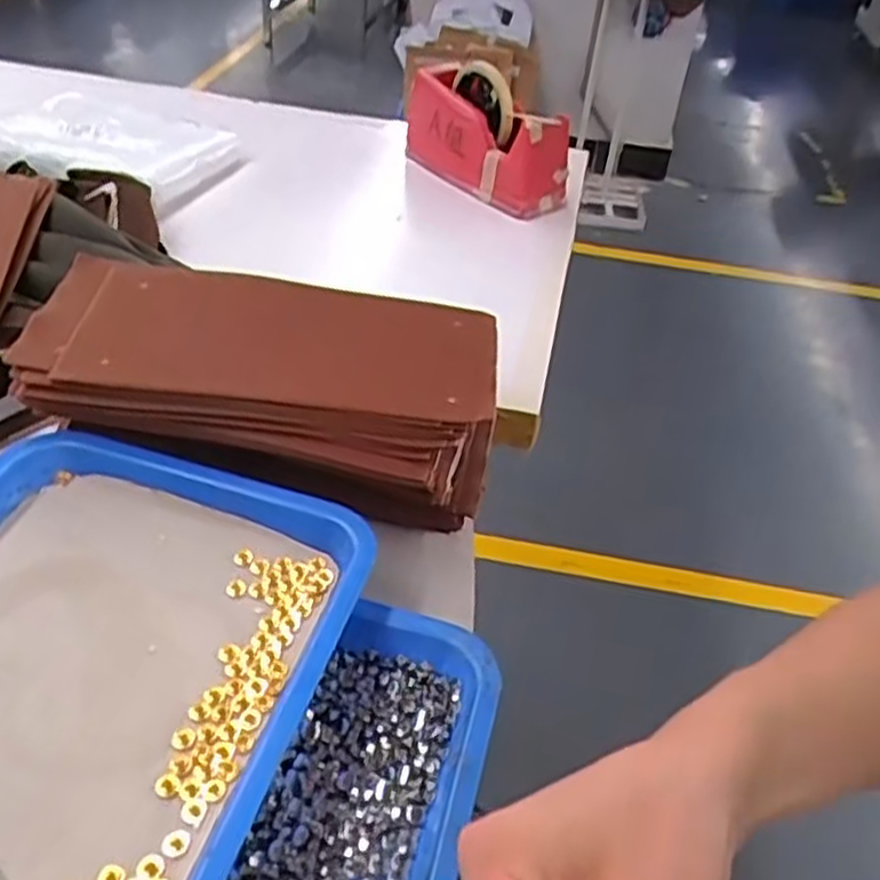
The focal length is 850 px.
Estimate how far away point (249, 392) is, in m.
0.494
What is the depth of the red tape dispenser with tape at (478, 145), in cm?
91.8
